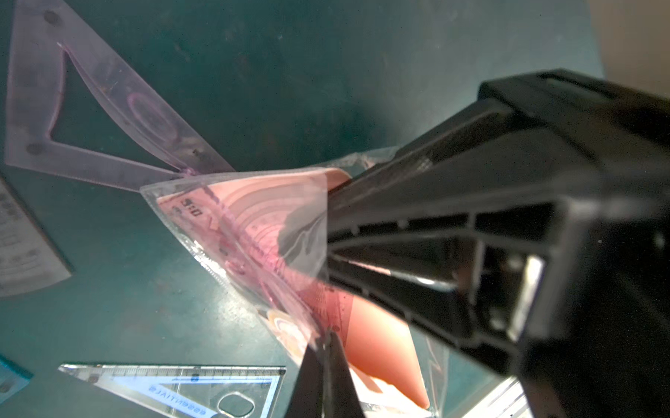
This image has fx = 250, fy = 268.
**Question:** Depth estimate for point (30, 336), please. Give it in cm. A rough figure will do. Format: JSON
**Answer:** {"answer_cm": 11}

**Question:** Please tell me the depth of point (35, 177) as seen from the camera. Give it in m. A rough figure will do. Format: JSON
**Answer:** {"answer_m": 0.09}

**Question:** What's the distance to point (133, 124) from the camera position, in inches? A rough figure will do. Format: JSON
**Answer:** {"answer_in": 4}

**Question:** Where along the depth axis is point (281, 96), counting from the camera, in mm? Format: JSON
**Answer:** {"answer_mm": 120}

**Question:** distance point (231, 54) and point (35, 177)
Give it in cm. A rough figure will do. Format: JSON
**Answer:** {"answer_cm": 9}

